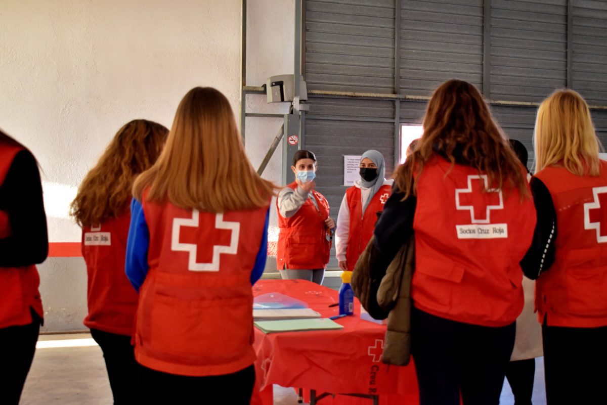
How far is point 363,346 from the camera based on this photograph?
7.30 feet

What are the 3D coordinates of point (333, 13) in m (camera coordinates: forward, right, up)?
(6.45, 0.33, 2.08)

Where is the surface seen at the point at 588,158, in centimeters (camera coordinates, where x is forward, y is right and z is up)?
(212, 103, 16)

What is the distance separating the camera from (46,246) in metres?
1.74

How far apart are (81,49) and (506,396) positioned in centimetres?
491

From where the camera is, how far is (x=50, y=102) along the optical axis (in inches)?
227

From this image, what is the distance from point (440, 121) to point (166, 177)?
875 millimetres

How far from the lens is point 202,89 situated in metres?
1.68

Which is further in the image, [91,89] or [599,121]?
[599,121]

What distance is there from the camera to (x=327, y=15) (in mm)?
6441

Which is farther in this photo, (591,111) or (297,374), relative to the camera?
(591,111)

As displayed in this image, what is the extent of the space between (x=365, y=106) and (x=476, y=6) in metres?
1.82

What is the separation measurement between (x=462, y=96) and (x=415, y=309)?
27.0 inches

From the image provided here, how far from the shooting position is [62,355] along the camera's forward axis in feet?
16.4

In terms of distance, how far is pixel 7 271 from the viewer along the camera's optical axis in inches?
66.6

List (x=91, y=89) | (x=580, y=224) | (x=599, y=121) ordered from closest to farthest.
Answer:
1. (x=580, y=224)
2. (x=91, y=89)
3. (x=599, y=121)

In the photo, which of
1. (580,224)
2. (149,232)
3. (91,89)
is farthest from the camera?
(91,89)

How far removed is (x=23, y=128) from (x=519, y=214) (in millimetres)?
5281

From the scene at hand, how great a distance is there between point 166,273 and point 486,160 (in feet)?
3.24

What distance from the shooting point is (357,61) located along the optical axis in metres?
6.58

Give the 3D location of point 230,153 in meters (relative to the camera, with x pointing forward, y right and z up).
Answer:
(1.62, -0.20, 0.14)

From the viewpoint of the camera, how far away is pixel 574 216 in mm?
2055

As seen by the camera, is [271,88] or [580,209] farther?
[271,88]
